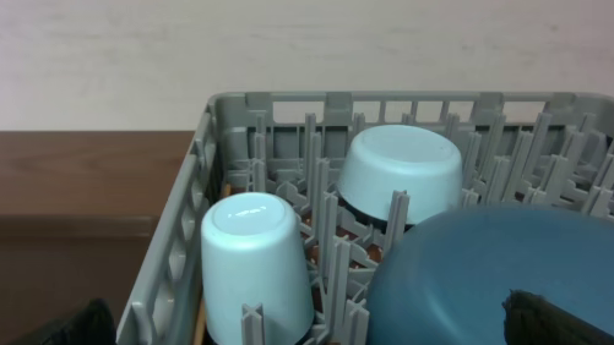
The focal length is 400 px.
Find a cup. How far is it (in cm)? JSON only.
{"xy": [254, 267], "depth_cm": 22.2}
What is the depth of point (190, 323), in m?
0.255
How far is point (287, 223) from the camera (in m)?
0.233
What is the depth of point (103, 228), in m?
0.391
